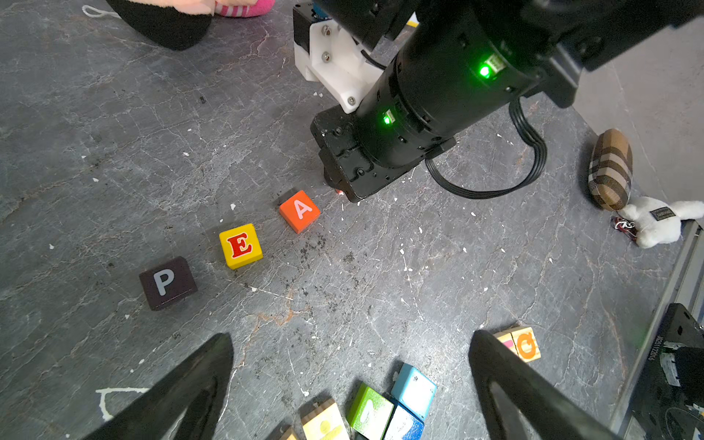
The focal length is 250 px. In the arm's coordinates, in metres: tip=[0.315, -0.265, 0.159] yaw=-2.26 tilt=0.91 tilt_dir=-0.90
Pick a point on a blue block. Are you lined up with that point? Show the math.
Blue block: pixel (414, 390)
Spot straight below the gripper: (309, 335)
Error right in the picture ≈ 0.093 m
Error up in the picture ≈ -0.042 m
Picture right, in the arm's axes = (cos(yaw), sin(yaw)) = (cos(-2.26), sin(-2.26)) = (-0.636, -0.772)
Picture up, in the arm's axes = (-sin(yaw), cos(yaw)) = (0.772, -0.636)
Move = error right × picture right + error up × picture up = 0.093 × (-0.636, -0.772) + (-0.042) × (0.772, -0.636) = (-0.092, -0.045) m
New position = tip + move = (0.315, -0.265) + (-0.092, -0.045) = (0.223, -0.310) m
Length of the move = √((-0.092)² + (-0.045)²) = 0.102 m
Lined up (within 0.02 m)? 0.102 ≥ 0.02, so no
